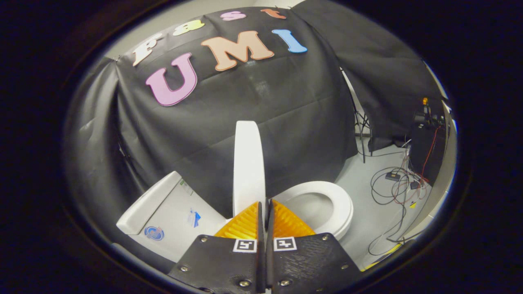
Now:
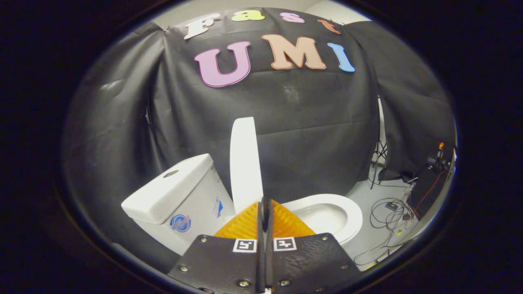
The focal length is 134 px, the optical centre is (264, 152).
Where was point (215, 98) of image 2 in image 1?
[174, 115]
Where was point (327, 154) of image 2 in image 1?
[301, 140]
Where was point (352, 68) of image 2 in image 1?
[303, 48]
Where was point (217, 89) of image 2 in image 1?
[173, 107]
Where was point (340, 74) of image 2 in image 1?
[292, 57]
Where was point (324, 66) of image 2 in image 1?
[272, 53]
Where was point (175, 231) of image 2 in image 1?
[151, 239]
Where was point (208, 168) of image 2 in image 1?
[175, 184]
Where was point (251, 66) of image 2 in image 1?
[197, 76]
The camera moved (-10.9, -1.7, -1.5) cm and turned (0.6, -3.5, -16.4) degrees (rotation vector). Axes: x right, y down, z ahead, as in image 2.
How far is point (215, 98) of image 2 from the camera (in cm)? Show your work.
In image 1: (174, 115)
Lens distortion: too large to triangulate
Depth by eye ≈ 62.6 cm
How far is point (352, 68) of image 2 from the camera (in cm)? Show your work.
In image 1: (303, 48)
Lens distortion: too large to triangulate
Depth by eye ≈ 60.3 cm
